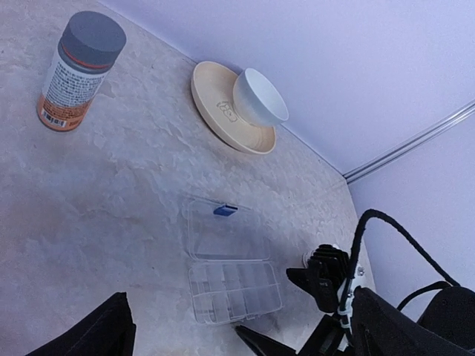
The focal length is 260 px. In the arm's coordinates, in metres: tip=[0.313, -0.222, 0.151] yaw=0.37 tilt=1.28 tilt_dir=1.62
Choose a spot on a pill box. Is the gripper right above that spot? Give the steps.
Pill box: pixel (233, 291)
Where the gripper would land: (112, 322)
Gap right in the picture ≈ 0.136 m
Gap up in the picture ≈ 0.058 m
Picture right, in the arm's axes = (cos(yaw), sin(yaw)) = (cos(0.37), sin(0.37)) = (0.932, 0.362)
Picture up, in the arm's axes = (-sin(yaw), cos(yaw)) = (-0.362, 0.932)
Move = gap right · picture right + gap up · picture up = 0.136 · (0.932, 0.362) + 0.058 · (-0.362, 0.932) = (0.106, 0.103) m
Target = tip + move = (0.313, -0.222) + (0.106, 0.103) = (0.419, -0.119) m
Length of the move = √(0.106² + 0.103²) = 0.148 m
Lined up (within 0.02 m)? 0.148 ≥ 0.02, so no
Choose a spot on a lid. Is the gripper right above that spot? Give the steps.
Lid: pixel (222, 234)
Where the gripper would land: (112, 322)
Gap right in the picture ≈ 0.117 m
Gap up in the picture ≈ 0.125 m
Picture right, in the arm's axes = (cos(yaw), sin(yaw)) = (cos(0.37), sin(0.37)) = (0.932, 0.362)
Picture up, in the arm's axes = (-sin(yaw), cos(yaw)) = (-0.362, 0.932)
Move = gap right · picture right + gap up · picture up = 0.117 · (0.932, 0.362) + 0.125 · (-0.362, 0.932) = (0.064, 0.159) m
Target = tip + move = (0.313, -0.222) + (0.064, 0.159) = (0.377, -0.063) m
Length of the move = √(0.064² + 0.159²) = 0.171 m
Lined up (within 0.02 m)? 0.171 ≥ 0.02, so no
